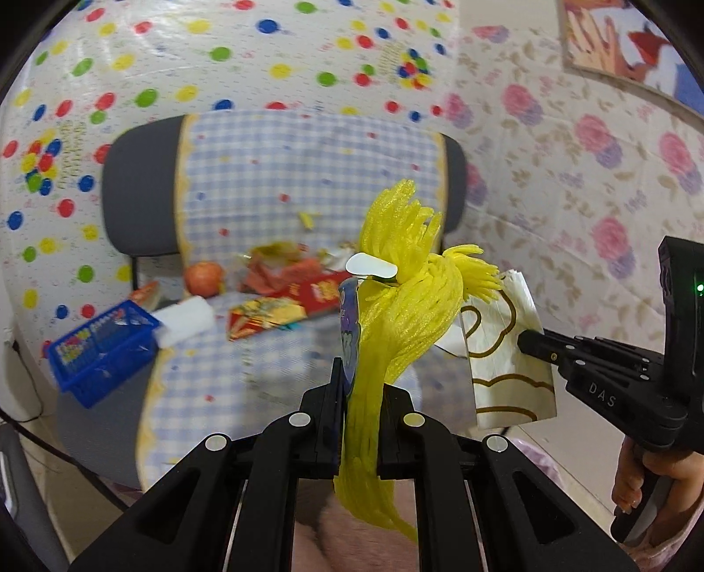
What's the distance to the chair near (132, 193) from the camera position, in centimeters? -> 35 cm.
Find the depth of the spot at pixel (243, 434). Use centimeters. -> 23 cm.
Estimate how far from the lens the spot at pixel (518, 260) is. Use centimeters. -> 69 cm.
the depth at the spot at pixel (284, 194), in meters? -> 0.46 m.
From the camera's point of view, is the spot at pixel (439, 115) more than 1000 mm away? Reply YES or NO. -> NO.
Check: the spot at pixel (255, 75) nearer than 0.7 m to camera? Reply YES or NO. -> YES.
